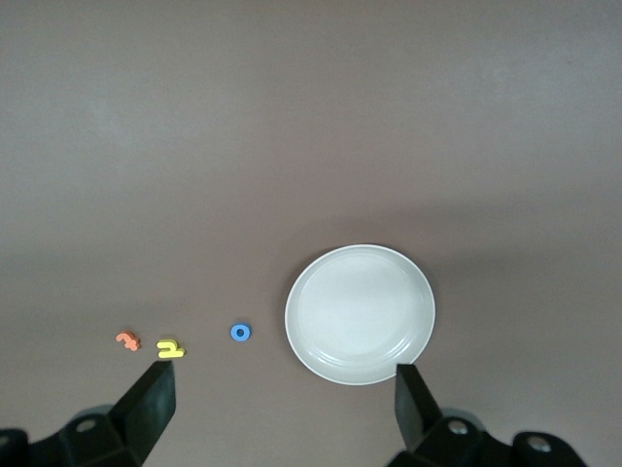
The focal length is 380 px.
Q: Work out how far the surface at (363,210) is from the camera's viewpoint. Use inches.
A: Its depth is about 19.2 inches.
Q: Need depth of the surface at (214,401) from the camera. Use inches.
A: 21.2 inches from the camera.
Q: So which is further, the surface at (408,410) or the surface at (95,106)?
A: The farther one is the surface at (95,106).
